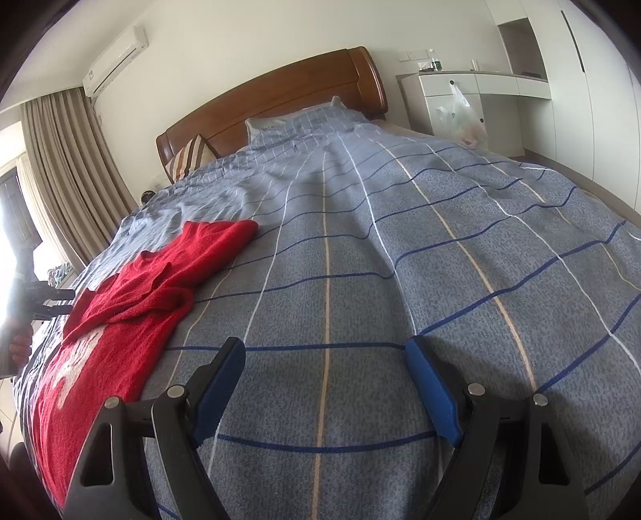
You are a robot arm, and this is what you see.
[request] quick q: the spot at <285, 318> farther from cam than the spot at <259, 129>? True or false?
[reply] False
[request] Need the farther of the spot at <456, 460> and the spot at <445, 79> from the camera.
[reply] spot at <445, 79>
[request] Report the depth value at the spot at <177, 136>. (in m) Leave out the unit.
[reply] 1.471
